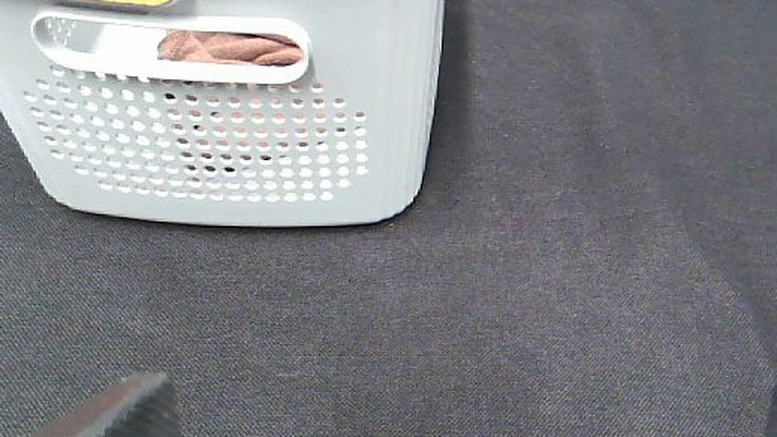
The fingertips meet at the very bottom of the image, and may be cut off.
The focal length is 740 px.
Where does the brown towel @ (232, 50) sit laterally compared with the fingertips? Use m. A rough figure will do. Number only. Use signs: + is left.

0.13

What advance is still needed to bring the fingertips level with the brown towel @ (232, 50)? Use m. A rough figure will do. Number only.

0.31

